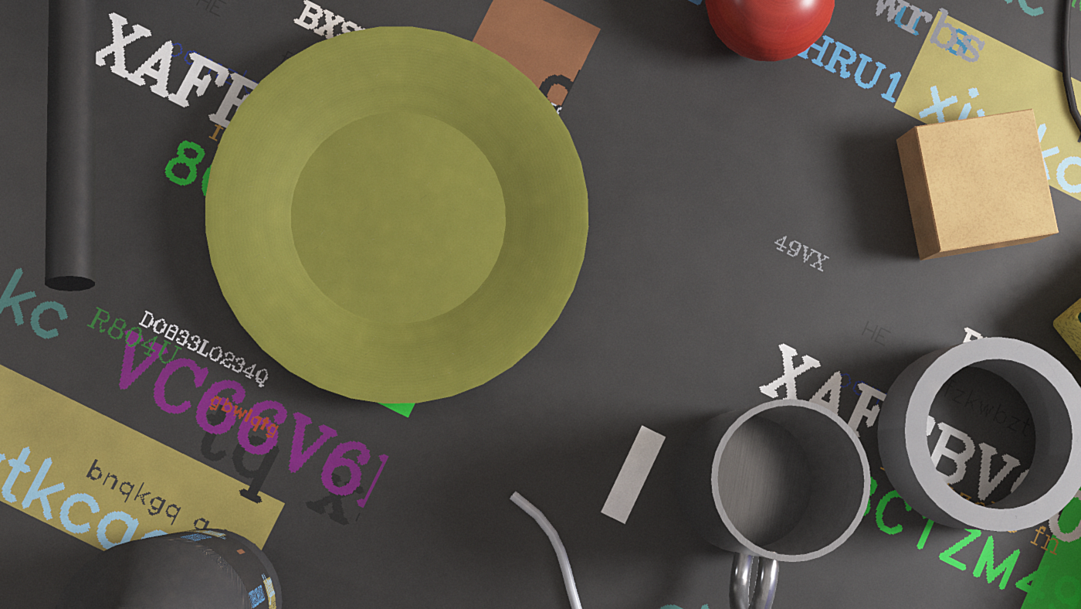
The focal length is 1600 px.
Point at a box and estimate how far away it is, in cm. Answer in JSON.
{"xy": [977, 184], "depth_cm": 84.1}
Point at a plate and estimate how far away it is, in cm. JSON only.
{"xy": [396, 215], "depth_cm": 84.4}
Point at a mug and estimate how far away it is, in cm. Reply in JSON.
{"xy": [773, 488], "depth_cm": 84.4}
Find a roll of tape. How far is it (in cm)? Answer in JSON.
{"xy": [1046, 409], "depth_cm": 84.2}
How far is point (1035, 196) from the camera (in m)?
0.843
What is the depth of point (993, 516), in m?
0.807
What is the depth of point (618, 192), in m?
0.860
